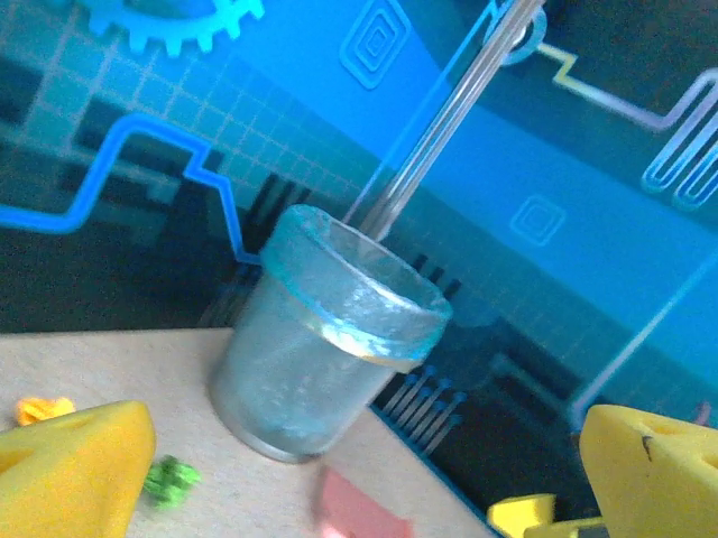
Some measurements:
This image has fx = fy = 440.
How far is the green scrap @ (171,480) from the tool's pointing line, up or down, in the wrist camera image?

Looks like 30.1 centimetres down.

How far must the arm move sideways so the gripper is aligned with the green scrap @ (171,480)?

18.8 centimetres to the left, approximately.

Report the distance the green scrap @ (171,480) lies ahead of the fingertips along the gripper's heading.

About 21.0 centimetres.

